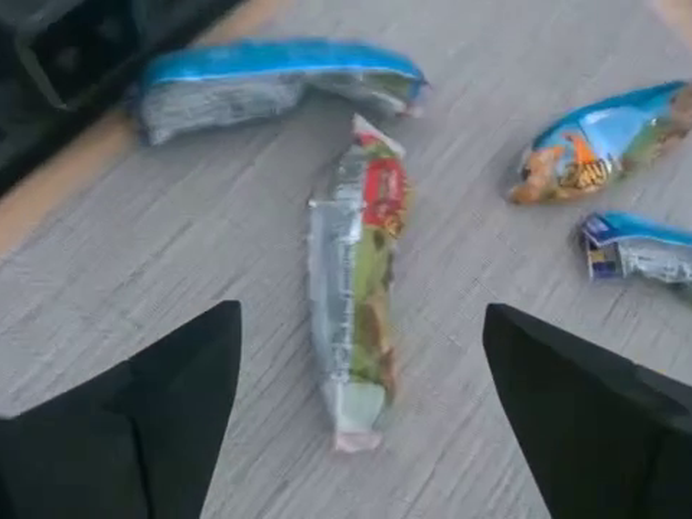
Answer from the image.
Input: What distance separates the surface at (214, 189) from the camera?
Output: 195 millimeters
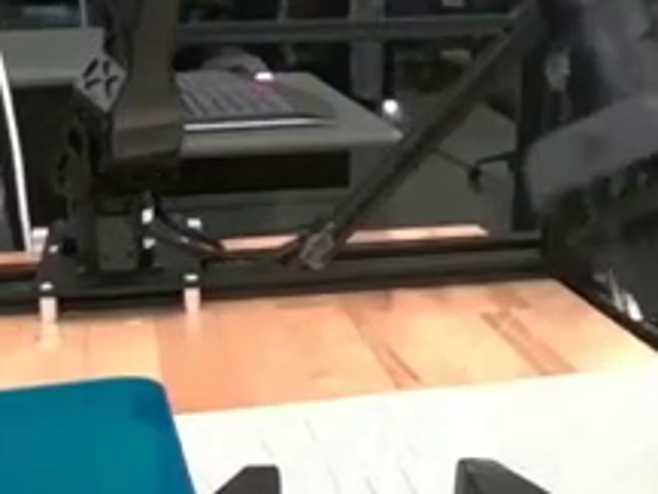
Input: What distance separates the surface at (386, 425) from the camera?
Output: 587 millimeters
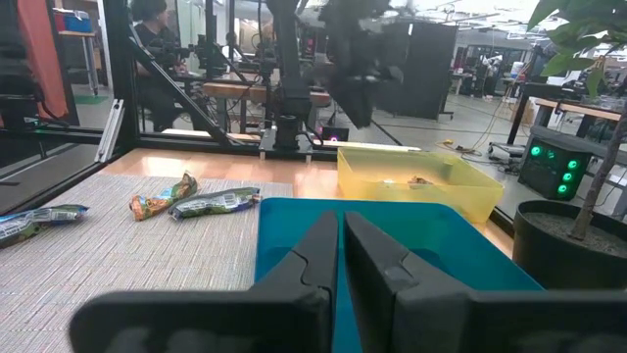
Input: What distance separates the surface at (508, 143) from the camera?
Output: 3730 millimeters
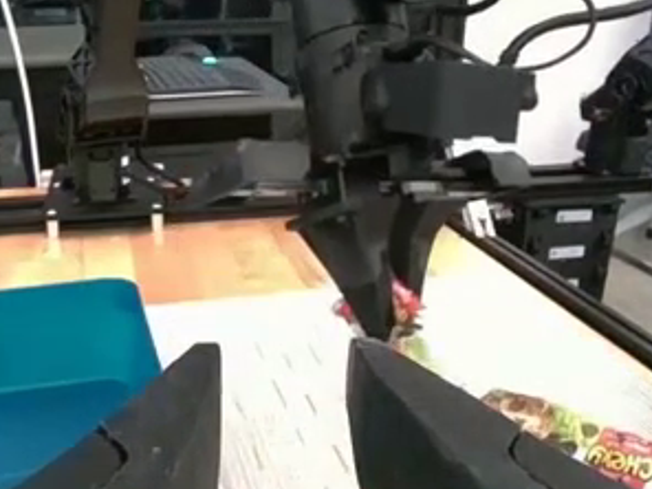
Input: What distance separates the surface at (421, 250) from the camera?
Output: 380 millimeters
